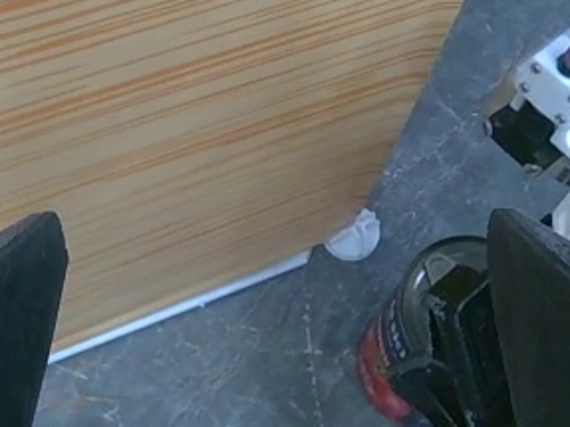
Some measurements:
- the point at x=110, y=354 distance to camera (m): 0.438
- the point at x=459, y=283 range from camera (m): 0.267
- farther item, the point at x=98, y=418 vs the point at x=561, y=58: point at x=98, y=418
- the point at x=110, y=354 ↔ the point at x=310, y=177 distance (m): 0.160
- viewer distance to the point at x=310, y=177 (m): 0.368
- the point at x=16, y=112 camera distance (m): 0.223
